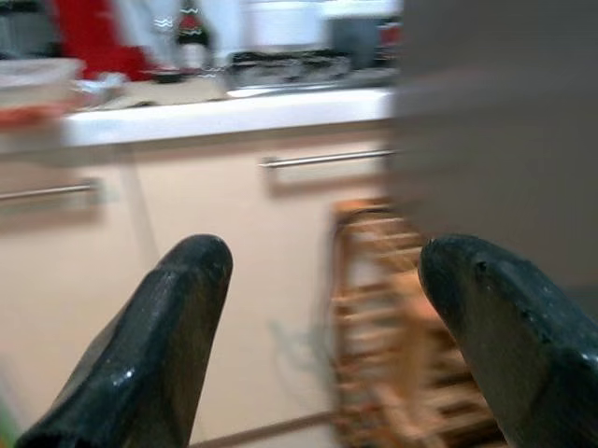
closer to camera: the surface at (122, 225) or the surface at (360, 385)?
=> the surface at (122, 225)
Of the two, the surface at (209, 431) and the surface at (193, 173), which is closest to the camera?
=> the surface at (193, 173)
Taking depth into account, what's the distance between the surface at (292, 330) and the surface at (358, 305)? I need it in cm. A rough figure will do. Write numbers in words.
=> fourteen centimetres
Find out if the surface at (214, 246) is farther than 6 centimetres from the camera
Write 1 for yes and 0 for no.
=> 1
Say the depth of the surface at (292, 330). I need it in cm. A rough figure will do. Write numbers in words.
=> seventy-four centimetres
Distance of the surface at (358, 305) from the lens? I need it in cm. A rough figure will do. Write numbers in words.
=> sixty-nine centimetres
